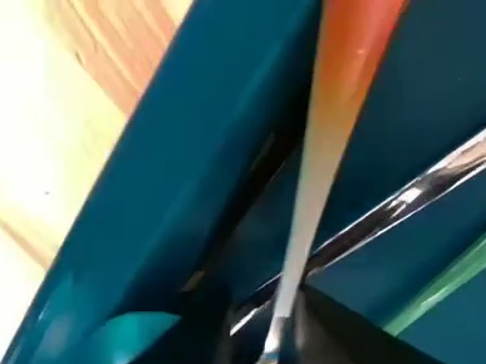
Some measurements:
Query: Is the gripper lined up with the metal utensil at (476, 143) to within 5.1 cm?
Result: Nope
